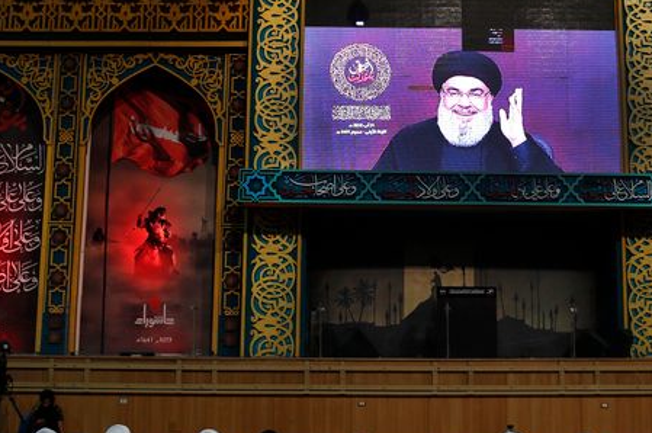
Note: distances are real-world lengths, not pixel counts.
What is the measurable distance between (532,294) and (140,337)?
5161mm

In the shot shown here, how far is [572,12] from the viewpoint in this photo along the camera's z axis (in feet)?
42.4

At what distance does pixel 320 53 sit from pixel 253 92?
0.98 meters

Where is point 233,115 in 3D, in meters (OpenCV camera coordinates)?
(-1.20, -1.30, 13.16)

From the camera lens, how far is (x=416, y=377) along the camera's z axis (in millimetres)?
10003

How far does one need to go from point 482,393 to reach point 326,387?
153 cm

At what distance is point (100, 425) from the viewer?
9973 millimetres

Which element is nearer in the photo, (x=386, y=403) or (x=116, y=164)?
(x=386, y=403)

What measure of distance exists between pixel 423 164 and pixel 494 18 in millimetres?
2184

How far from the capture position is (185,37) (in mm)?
13194

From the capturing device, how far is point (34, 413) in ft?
29.9

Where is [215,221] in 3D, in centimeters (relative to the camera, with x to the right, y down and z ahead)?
(-142, 6, 1319)

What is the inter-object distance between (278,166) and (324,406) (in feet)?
11.8

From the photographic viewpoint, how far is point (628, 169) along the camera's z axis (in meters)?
12.3

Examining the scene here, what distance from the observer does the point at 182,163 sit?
13711 millimetres

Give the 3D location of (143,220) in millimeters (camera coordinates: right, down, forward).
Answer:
(-2416, 45, 13583)

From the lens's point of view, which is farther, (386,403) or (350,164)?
(350,164)

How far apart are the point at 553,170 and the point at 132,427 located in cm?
582

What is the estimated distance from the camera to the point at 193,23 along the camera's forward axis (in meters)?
13.2

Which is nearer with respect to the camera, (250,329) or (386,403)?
(386,403)

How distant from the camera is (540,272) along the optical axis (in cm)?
1350
